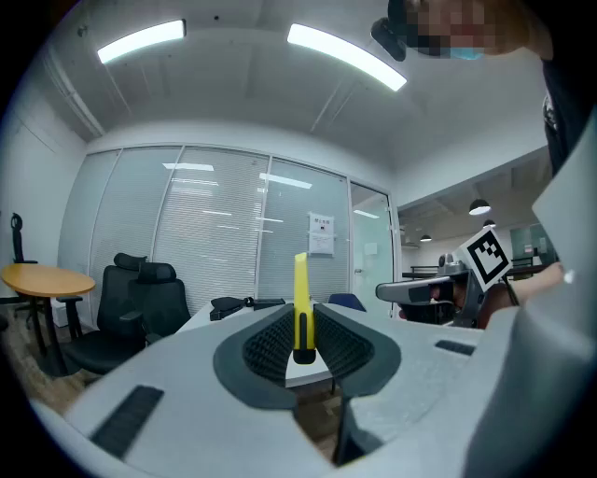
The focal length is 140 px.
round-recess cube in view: No
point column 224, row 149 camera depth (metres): 1.33
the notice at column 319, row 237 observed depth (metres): 1.53
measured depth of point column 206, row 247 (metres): 1.15
